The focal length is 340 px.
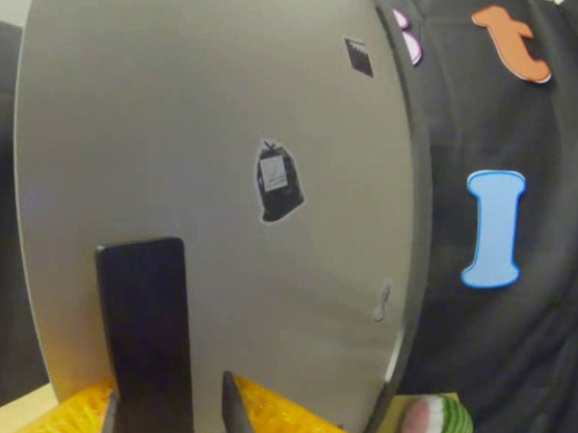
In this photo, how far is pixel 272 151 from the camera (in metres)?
0.180

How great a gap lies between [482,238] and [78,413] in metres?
0.824

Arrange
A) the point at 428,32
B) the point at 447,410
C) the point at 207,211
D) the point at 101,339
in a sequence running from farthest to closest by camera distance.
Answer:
the point at 428,32 → the point at 447,410 → the point at 207,211 → the point at 101,339

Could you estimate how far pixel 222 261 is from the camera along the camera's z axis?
6.15 inches

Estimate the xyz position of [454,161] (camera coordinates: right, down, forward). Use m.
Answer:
(0.391, -0.147, 0.713)

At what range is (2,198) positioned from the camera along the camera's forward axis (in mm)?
700

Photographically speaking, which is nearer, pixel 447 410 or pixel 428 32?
pixel 447 410

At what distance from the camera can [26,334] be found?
2.407 feet

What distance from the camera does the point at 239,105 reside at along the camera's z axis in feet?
0.531

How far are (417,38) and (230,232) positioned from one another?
81.6 cm

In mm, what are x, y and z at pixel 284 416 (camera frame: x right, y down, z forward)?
(4, 79, 101)

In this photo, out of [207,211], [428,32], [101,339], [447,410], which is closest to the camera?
[101,339]

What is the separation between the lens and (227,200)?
157mm

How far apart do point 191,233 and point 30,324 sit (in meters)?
1.007

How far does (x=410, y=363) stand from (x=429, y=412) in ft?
0.895

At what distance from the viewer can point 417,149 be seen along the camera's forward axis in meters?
0.325

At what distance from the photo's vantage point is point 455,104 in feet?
2.262

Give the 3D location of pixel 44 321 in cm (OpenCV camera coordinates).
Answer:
(-8.6, 4.3, 9.3)

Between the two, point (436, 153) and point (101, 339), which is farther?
point (436, 153)

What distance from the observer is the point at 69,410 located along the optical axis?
0.082 m

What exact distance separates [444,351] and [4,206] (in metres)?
1.285

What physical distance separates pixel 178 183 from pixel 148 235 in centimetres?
2.9

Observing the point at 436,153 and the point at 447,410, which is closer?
the point at 447,410
